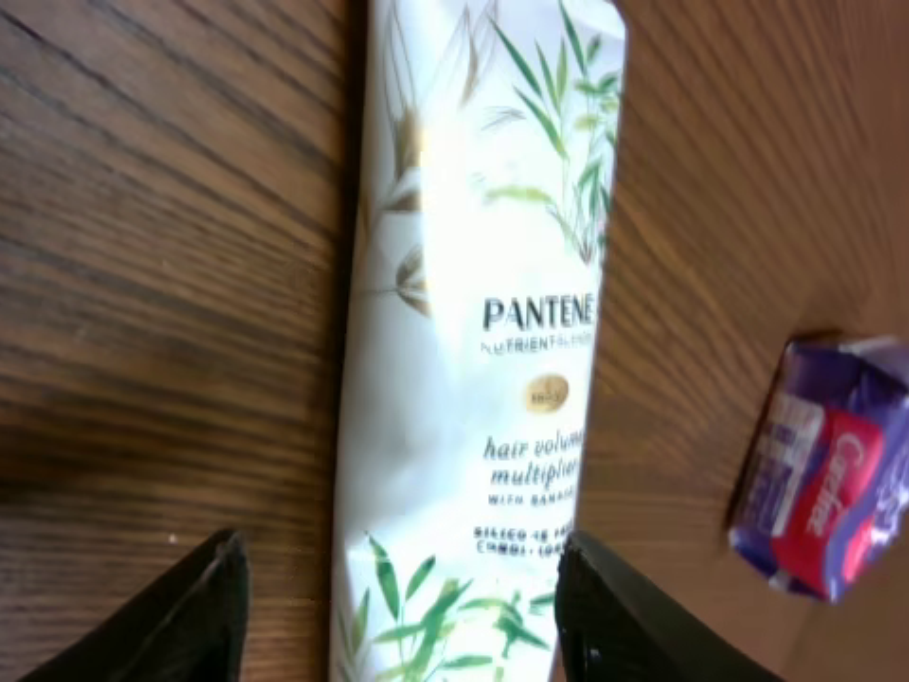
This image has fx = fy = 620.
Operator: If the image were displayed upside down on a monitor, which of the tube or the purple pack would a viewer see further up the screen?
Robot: the purple pack
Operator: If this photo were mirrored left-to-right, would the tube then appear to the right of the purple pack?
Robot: yes
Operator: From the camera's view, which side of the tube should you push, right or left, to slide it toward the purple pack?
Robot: left
